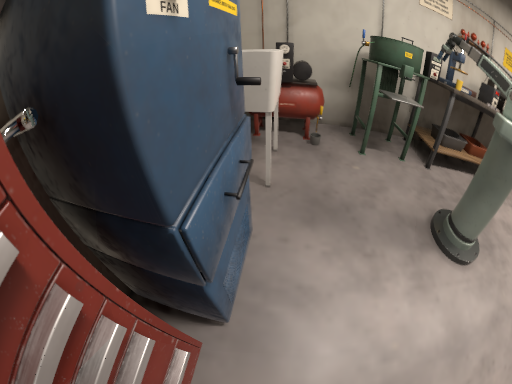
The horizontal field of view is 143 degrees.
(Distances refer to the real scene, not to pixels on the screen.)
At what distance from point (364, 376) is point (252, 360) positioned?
1.529 ft

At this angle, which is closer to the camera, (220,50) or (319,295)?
(220,50)

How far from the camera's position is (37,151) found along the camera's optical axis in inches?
9.49

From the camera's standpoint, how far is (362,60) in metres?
1.511

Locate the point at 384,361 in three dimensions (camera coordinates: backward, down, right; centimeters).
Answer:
(-52.1, 70.6, 53.5)

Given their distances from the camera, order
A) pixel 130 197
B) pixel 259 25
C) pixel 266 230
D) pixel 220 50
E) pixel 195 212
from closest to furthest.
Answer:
1. pixel 130 197
2. pixel 195 212
3. pixel 220 50
4. pixel 266 230
5. pixel 259 25

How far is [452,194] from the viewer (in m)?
1.254

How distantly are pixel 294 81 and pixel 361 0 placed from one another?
1.251 meters

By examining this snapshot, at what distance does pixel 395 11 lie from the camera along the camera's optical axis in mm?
1161

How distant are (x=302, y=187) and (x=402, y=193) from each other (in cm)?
81.3

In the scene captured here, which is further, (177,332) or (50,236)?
(177,332)

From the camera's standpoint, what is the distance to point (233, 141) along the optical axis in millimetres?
509

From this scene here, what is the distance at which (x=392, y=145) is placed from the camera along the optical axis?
1.887m

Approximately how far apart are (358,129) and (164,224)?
8.078 ft

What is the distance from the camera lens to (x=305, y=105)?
1671 mm

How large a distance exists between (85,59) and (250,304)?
3.047ft

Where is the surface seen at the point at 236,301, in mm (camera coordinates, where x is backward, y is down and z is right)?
(-808, 480, -86)

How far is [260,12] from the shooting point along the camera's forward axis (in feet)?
5.017

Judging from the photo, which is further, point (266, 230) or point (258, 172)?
point (258, 172)

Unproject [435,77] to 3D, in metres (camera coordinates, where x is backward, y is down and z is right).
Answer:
(-1.075, -0.985, 1.544)

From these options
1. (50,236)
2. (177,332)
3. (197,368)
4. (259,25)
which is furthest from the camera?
(259,25)

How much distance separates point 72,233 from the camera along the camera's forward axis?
49.9 centimetres

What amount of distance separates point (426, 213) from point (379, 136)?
1.246 metres
